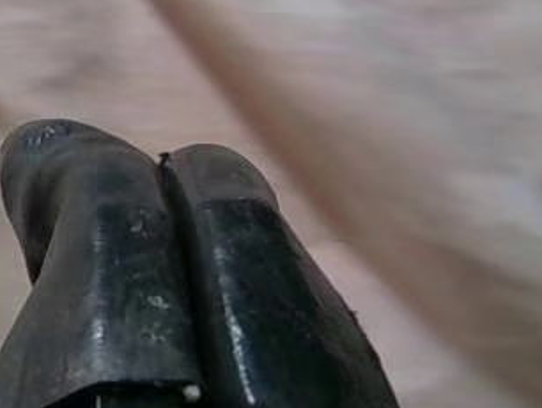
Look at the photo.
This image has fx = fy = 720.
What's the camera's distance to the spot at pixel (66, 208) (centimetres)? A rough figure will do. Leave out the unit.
7
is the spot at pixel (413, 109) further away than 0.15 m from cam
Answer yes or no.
yes
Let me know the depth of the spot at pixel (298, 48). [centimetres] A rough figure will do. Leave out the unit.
20
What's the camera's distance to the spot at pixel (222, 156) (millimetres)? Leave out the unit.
84
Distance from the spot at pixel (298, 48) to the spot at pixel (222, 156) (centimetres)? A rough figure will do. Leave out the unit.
12
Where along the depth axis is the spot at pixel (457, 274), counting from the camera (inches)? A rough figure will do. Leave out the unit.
7
